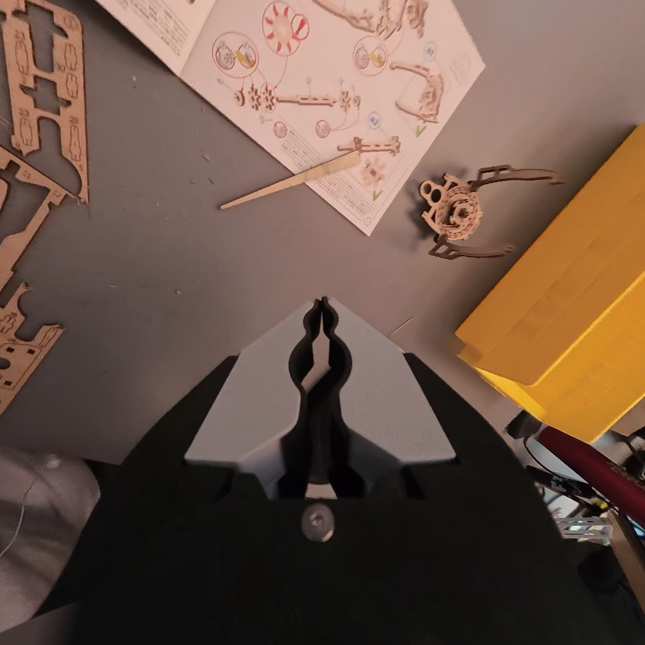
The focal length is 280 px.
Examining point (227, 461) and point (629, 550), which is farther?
point (629, 550)

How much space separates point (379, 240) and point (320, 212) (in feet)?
0.191

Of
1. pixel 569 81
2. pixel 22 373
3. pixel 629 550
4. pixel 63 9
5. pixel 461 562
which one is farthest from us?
pixel 629 550

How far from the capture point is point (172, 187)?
177mm

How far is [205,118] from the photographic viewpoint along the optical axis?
0.168 m

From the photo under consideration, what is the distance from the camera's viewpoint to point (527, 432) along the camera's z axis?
0.537 meters

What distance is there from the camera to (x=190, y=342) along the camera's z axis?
0.225 meters

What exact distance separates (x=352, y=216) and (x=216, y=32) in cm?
12.8

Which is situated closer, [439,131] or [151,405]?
[439,131]

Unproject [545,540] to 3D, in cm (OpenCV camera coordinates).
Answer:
(4.0, 3.9, 5.1)

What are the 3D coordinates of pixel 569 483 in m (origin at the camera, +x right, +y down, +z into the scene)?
(0.476, 0.309, 0.545)

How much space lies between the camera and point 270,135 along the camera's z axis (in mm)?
181

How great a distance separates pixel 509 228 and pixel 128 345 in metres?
0.357

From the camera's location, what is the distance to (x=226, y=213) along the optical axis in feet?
0.635

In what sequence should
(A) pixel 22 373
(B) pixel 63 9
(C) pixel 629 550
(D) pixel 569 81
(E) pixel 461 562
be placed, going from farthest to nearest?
1. (C) pixel 629 550
2. (D) pixel 569 81
3. (A) pixel 22 373
4. (B) pixel 63 9
5. (E) pixel 461 562

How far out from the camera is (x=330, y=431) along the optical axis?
0.303m

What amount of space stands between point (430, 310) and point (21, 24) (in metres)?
0.324

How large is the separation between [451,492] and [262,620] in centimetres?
4.0

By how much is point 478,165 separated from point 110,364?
0.336m

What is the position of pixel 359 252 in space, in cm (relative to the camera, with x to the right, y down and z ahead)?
(3.1, -6.0, 24.0)

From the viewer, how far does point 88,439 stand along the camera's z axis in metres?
0.232

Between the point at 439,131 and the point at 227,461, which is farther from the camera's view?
the point at 439,131

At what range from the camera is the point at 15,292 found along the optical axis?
0.171m
